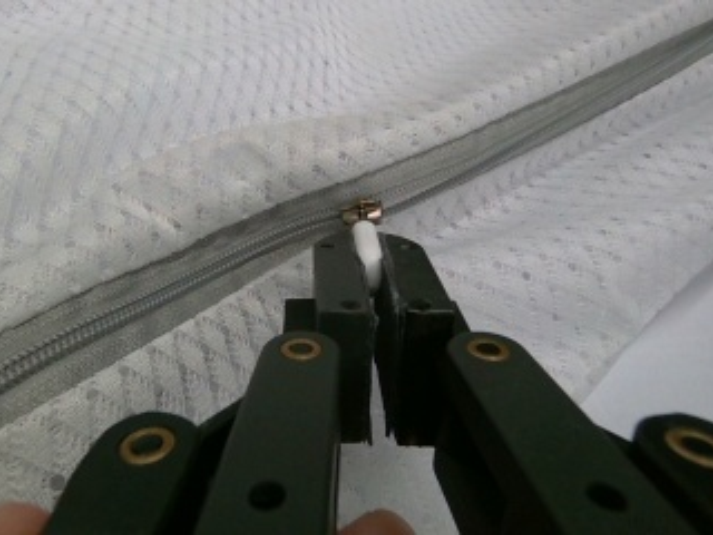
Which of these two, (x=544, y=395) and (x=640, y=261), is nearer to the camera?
(x=544, y=395)

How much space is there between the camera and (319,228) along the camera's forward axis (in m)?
0.123

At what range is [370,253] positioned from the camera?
0.101m

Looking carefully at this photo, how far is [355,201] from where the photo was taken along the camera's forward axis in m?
0.125

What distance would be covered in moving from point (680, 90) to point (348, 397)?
198 mm

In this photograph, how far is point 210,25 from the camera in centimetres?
17.4

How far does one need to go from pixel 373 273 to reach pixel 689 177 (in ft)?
0.471

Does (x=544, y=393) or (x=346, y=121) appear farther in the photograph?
(x=346, y=121)

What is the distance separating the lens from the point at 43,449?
0.290ft

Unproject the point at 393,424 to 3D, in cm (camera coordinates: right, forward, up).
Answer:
(0.6, 8.5, -2.7)

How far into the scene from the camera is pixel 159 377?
100mm

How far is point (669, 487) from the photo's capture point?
0.056 m

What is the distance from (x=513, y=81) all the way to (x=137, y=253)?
0.379 ft

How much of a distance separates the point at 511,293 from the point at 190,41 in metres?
0.132

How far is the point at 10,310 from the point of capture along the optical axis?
0.087m

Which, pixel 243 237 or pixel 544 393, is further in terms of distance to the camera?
pixel 243 237

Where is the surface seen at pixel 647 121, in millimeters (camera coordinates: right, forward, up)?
(111, 194, 56)

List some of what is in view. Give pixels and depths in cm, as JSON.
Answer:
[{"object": "grey zipper", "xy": [181, 277], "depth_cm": 10.4}]
